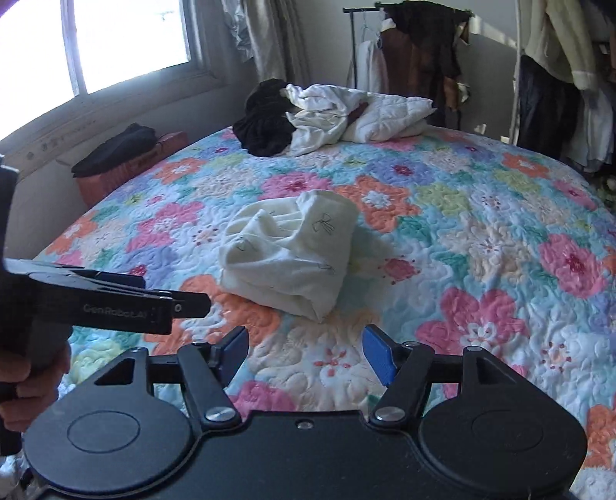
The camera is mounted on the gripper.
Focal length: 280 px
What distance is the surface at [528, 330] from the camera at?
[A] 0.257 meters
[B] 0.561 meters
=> [A]
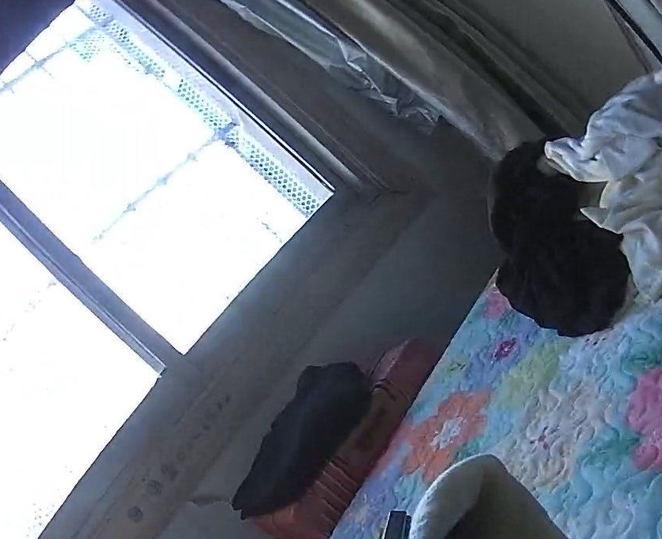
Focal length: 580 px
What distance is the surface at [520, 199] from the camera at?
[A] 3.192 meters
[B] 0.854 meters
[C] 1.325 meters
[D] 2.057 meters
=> [B]
